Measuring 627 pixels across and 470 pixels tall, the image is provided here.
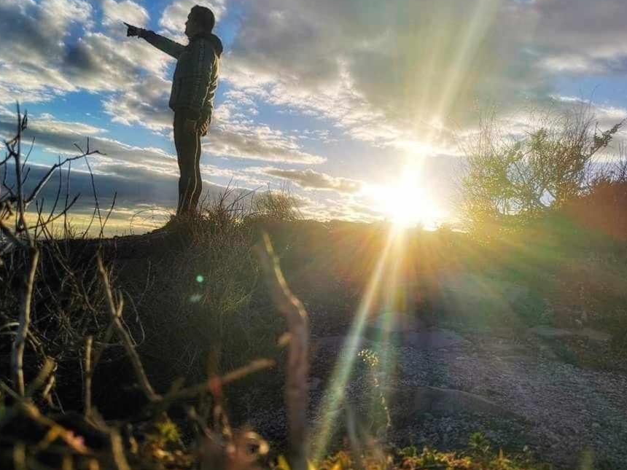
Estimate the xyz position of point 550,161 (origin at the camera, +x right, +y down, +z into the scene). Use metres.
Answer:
(4.74, -1.46, 10.66)

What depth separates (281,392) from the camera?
428 cm

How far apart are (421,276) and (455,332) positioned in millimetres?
1628

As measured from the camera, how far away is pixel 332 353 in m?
4.89

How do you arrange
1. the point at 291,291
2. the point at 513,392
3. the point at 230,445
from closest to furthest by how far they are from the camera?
the point at 230,445
the point at 513,392
the point at 291,291

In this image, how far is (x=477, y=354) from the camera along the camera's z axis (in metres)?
5.01

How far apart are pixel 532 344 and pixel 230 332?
308 cm

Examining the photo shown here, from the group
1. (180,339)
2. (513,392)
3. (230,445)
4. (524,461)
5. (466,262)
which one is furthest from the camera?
(466,262)

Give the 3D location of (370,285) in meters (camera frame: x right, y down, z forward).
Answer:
(0.73, 0.66, 6.82)

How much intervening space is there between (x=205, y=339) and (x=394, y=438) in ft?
8.60

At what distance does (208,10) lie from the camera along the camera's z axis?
7527mm

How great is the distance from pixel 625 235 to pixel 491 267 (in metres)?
3.87

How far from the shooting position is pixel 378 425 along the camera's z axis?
3.36 metres

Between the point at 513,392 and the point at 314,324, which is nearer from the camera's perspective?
the point at 513,392

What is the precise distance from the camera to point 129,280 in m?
5.87

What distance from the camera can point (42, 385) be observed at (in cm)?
335

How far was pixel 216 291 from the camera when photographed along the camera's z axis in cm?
534

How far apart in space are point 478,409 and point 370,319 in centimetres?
244

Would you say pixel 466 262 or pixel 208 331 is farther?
pixel 466 262

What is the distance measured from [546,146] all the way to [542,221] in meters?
1.67

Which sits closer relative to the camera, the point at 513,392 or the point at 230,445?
the point at 230,445

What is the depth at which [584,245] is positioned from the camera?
9.18 metres

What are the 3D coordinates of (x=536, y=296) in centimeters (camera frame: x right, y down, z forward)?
(276, 77, 653)
